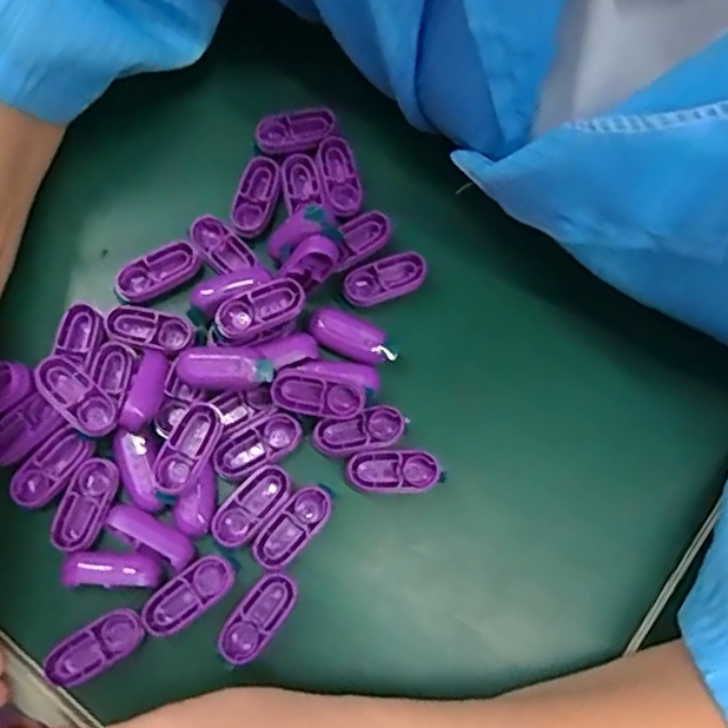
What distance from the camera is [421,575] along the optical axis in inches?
9.99

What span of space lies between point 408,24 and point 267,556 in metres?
0.19

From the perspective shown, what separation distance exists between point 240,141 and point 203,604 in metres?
0.19

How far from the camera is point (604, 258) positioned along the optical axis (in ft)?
0.76

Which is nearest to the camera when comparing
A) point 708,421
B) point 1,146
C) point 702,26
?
point 702,26

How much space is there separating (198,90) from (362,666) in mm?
243

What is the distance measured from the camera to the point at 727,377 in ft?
0.91

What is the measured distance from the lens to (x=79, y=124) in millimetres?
288

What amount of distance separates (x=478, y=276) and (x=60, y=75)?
0.18 m

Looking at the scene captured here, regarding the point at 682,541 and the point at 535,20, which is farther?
the point at 682,541

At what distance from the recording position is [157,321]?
0.27m

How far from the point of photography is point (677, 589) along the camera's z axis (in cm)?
25.5

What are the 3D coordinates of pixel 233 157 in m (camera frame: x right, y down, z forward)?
(-0.056, -0.089, 0.300)

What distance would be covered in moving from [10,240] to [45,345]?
0.04 meters

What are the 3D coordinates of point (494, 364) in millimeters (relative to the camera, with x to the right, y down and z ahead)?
(53, 0, 285)

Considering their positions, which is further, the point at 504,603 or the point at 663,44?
the point at 504,603

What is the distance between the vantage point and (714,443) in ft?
0.90

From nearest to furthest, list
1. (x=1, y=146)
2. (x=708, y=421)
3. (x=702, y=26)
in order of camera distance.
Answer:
(x=702, y=26)
(x=1, y=146)
(x=708, y=421)

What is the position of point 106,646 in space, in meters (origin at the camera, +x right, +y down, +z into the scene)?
(-0.088, 0.096, 0.235)

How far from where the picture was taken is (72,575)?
23.9cm

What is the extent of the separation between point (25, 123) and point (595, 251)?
0.695ft

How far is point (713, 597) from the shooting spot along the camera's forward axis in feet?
0.74

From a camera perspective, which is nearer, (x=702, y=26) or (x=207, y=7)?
(x=702, y=26)
